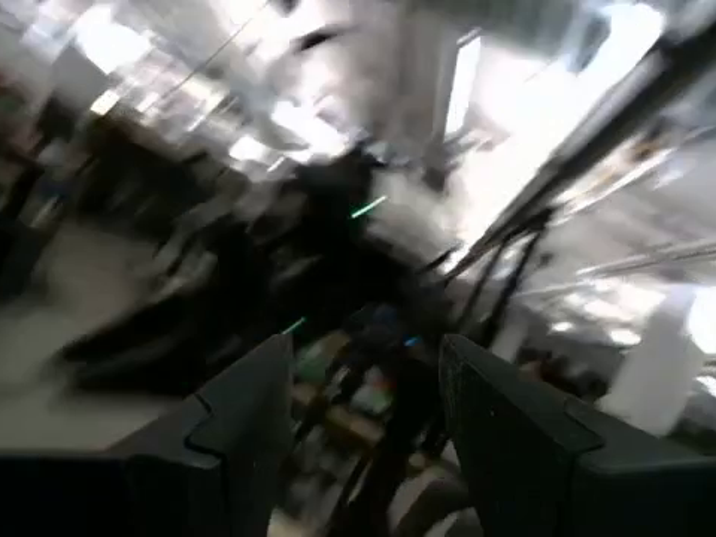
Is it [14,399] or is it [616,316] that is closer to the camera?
[14,399]

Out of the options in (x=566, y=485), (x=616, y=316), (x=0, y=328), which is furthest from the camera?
(x=616, y=316)

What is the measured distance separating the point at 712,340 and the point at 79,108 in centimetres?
568.4

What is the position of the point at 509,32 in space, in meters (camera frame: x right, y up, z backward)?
(0.742, 1.166, -2.429)

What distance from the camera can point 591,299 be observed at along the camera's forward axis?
4924 mm

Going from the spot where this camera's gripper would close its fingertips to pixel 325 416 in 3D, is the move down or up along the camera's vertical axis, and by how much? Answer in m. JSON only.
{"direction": "down", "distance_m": 0.534}

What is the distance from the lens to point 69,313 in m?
3.843

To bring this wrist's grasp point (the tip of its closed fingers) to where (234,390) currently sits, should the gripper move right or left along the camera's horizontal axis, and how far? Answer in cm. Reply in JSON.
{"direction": "left", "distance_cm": 2.3}

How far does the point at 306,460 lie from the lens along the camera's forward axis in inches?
109.14

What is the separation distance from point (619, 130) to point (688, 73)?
41.9cm

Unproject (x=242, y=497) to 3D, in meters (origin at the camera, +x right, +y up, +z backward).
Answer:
(-0.016, -0.031, -0.063)

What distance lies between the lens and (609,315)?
4.841 metres

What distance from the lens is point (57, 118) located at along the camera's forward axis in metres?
4.112

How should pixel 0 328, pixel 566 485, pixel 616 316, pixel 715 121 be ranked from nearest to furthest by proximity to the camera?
pixel 566 485 → pixel 715 121 → pixel 0 328 → pixel 616 316

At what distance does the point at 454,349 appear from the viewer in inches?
3.82

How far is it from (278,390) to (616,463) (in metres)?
0.051

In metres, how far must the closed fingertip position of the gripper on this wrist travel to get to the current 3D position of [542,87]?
3.467

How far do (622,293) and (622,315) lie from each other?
21.6cm

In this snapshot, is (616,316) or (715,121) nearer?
(715,121)

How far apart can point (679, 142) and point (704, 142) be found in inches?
5.22

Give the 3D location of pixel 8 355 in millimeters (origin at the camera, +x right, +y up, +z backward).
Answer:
(-2115, -527, -2767)

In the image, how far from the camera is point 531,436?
6.9cm

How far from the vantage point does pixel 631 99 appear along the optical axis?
2.140 m

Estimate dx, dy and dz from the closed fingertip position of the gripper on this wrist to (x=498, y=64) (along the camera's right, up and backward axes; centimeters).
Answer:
(89.3, 132.4, -304.4)

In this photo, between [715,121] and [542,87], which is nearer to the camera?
[715,121]

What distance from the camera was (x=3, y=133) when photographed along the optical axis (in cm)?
355.6

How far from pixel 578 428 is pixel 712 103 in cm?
280.9
